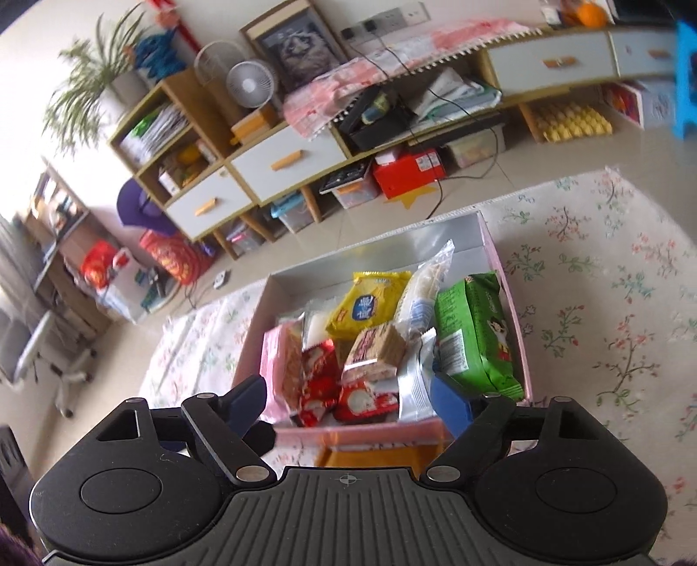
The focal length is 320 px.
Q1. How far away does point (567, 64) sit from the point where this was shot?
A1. 0.635 meters.

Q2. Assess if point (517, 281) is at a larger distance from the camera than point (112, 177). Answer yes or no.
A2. No.

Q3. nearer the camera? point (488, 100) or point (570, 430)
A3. Point (570, 430).

